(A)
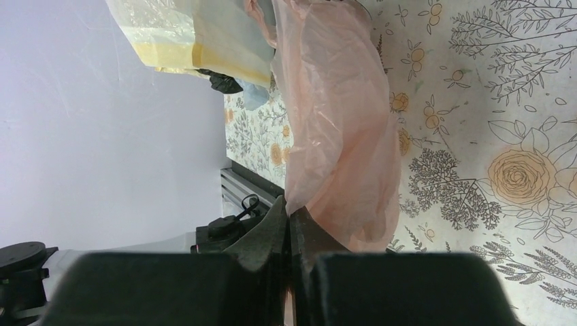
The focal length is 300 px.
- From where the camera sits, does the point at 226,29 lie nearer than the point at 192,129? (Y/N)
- Y
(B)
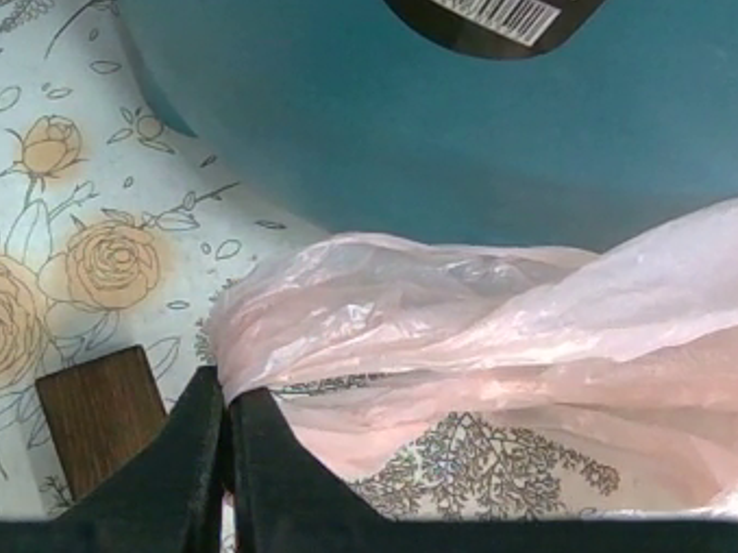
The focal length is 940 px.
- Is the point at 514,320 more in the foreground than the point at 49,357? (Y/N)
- Y
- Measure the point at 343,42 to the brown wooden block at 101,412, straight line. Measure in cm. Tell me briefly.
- 12.8 centimetres
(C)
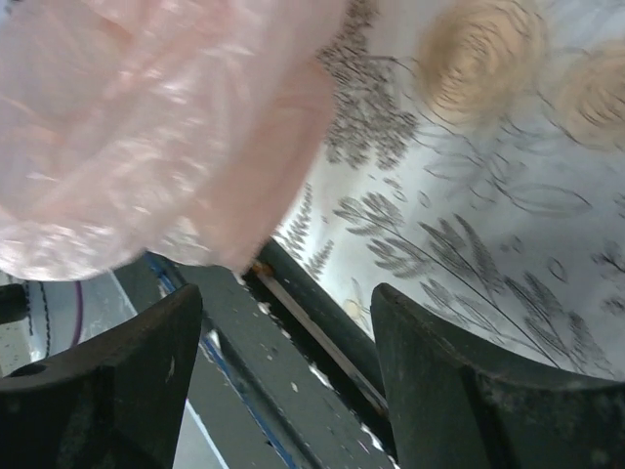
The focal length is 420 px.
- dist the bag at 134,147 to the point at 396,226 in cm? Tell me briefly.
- ~9.6 centimetres
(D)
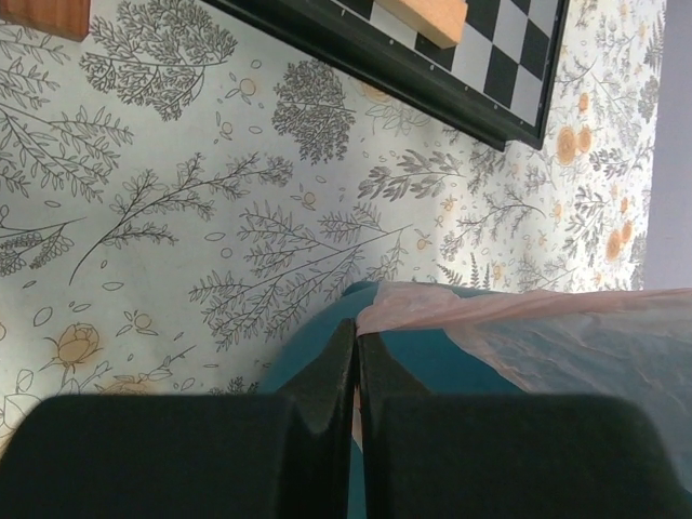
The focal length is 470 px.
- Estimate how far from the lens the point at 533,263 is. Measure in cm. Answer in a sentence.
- I'd say 45.9 centimetres.
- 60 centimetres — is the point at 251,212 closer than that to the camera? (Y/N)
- Y
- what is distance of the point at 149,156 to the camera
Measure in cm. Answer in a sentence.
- I'd estimate 22.8 centimetres.
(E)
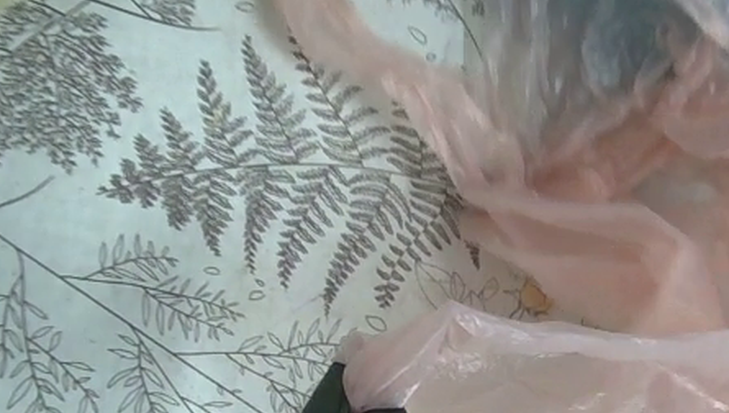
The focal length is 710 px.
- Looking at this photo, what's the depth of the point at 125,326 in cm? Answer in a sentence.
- The depth is 20.9 centimetres.
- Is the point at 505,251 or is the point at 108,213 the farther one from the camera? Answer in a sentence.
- The point at 505,251 is the more distant one.
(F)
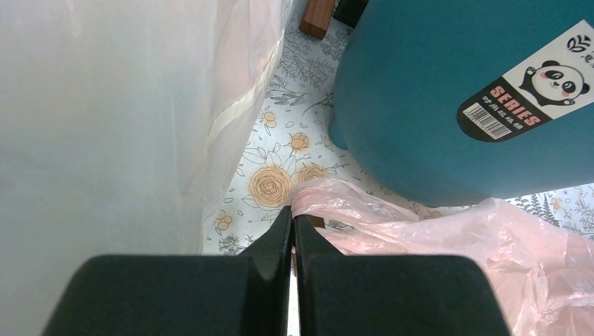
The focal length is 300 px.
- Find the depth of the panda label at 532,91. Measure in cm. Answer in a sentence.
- It's about 12.8 centimetres away.
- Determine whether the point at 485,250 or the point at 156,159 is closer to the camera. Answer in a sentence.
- I'd say the point at 156,159.
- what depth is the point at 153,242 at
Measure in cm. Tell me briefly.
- Close to 21.7 centimetres.
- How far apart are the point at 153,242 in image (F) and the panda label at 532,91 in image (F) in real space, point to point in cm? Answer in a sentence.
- It's about 24.1 centimetres.
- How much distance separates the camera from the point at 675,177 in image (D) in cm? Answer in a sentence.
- I'd estimate 65.6 centimetres.
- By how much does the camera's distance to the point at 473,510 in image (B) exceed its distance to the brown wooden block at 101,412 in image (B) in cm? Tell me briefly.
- Estimated 3.5 centimetres.
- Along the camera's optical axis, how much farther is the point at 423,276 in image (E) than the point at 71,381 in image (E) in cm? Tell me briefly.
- Around 6.2 centimetres deeper.
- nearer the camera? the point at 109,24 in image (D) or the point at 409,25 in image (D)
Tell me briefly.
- Closer: the point at 109,24 in image (D)
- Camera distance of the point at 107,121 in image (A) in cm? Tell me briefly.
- Roughly 62.4 centimetres.
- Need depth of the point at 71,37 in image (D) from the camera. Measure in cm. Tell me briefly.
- About 20.0 centimetres from the camera.
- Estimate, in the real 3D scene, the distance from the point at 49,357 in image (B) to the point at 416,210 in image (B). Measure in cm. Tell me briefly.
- About 11.2 centimetres, straight-line.
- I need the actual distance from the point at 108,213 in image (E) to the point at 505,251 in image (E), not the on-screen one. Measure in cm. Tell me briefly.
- approx 13.9 centimetres
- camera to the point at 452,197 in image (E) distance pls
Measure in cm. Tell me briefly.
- Roughly 27.2 centimetres.
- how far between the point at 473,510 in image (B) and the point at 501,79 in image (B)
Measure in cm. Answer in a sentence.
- That's roughly 15.9 centimetres.
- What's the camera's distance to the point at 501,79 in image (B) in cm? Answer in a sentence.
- It's about 14.3 centimetres away.
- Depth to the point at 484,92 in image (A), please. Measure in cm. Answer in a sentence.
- Its depth is about 21.6 centimetres.
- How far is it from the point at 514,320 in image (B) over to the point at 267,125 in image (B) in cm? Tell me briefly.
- Roughly 6.8 centimetres.
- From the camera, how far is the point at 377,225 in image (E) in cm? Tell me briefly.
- 25.4 centimetres, roughly.
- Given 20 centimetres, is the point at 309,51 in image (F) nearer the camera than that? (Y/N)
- N
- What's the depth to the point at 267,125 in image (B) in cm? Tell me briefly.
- Looks like 19.9 centimetres.
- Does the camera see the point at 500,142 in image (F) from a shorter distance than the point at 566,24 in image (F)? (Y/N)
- N
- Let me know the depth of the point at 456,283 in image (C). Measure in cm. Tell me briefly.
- 14.9 centimetres from the camera.
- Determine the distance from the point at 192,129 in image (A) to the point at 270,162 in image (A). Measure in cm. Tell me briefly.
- Somewhere around 29.5 centimetres.
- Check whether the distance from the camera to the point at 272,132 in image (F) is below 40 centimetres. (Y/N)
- Y
